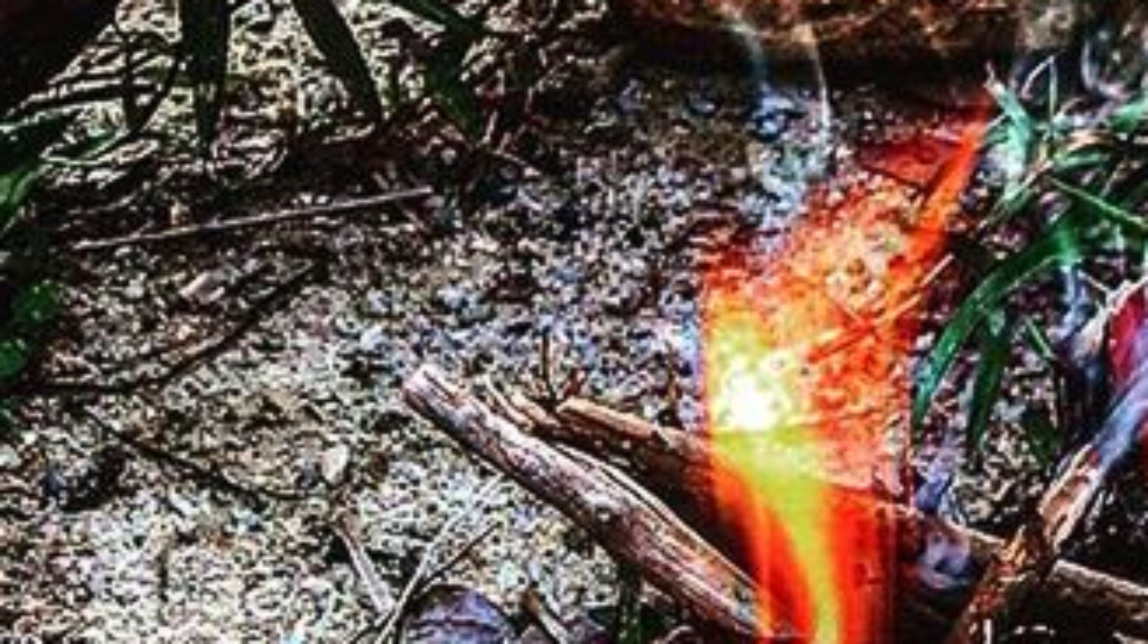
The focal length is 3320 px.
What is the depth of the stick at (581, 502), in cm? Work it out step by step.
Opposite edges: (416, 369), (758, 626)
True size ≈ 8.7 cm
Size in the image = √((758 − 416)² + (626 − 369)²) = 428 px
Depth = focal length × true size ÷ size in the image = 3320 × 8.7 ÷ 428 = 67.5 cm
